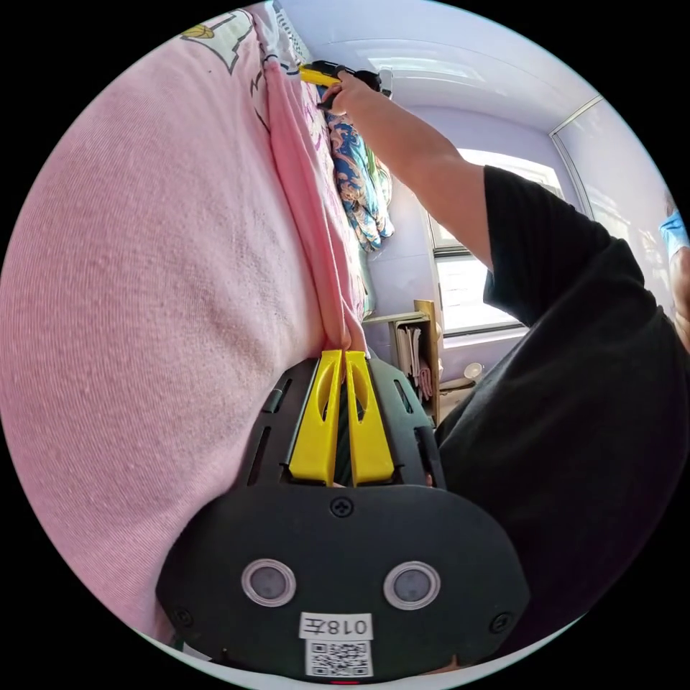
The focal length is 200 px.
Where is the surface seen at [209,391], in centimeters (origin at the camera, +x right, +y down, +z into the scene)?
(-4.5, 1.3, 5.6)

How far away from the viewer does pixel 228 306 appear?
6.4 cm

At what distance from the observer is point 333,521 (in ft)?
0.139

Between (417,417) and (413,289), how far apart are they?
1.500 metres

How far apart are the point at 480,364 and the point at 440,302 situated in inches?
24.50

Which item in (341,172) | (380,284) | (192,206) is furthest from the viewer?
(380,284)

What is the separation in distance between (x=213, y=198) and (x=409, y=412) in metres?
0.116

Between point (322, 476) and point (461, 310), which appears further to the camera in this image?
point (461, 310)

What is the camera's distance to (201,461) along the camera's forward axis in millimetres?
49

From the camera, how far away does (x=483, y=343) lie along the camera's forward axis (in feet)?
4.732

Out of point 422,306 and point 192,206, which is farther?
point 422,306

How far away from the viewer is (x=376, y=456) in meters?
0.066

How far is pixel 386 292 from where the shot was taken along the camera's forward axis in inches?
56.97

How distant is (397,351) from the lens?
1.129m

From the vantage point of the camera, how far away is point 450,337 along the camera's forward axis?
166.4 centimetres

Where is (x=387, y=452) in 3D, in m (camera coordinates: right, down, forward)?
(0.015, 0.037, 0.067)

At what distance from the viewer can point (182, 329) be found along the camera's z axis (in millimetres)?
46

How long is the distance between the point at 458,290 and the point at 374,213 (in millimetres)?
1206

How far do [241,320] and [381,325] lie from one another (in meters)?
1.305

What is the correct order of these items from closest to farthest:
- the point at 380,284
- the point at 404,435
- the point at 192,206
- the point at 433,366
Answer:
1. the point at 192,206
2. the point at 404,435
3. the point at 433,366
4. the point at 380,284

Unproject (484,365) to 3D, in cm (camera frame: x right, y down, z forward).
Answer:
(115.6, 12.3, 148.1)

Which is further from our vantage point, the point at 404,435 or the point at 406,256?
the point at 406,256

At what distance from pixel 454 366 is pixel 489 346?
0.353m
